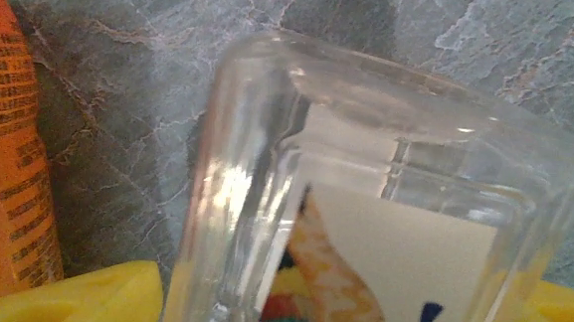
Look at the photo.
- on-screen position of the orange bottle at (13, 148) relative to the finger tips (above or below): above
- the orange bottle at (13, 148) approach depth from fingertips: 0.7 cm
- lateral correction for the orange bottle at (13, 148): left
